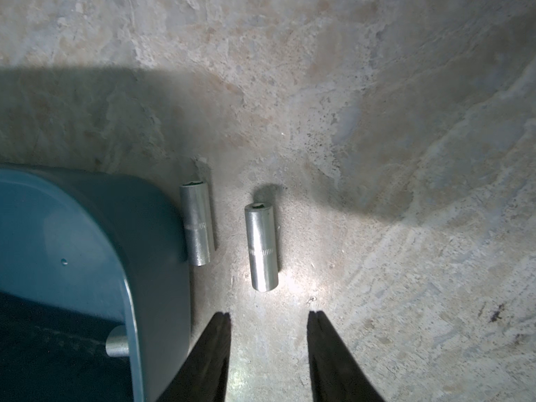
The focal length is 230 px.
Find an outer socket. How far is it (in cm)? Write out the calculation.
Pixel: (260, 221)
Endpoints: (248, 248), (275, 245)
Size in pixels = sqrt((275 - 248)^2 + (248 - 245)^2) = 27 px
Real size: about 1.5 cm
Depth = focal length * real size / size in pixels = 230 * 1.5 / 27 = 12.8 cm
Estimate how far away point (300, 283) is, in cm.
14.7
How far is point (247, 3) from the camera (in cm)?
12.1
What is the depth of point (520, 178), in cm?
11.3
